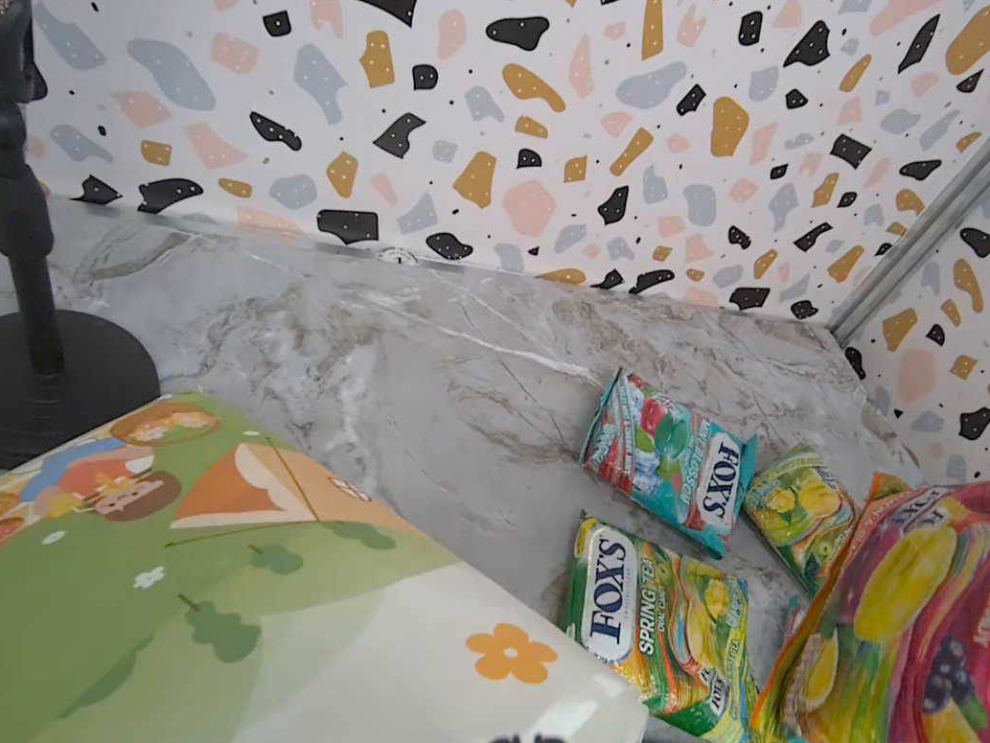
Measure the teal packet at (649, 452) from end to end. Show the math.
True size ≈ 14.6 cm
Edges: (593, 423), (742, 501)
Size in the image = √((742 − 593)² + (501 − 423)²) = 168 px
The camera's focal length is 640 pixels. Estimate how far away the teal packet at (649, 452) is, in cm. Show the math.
Distance from the camera = focal length × true size ÷ size in the image = 640 × 14.6 ÷ 168 = 55.6 cm
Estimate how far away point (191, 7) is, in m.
0.46
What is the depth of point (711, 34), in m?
0.56
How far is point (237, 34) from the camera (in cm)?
47.5
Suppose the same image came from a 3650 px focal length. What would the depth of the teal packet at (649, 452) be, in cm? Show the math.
Distance from the camera = focal length × true size ÷ size in the image = 3650 × 14.6 ÷ 168 = 317.2 cm
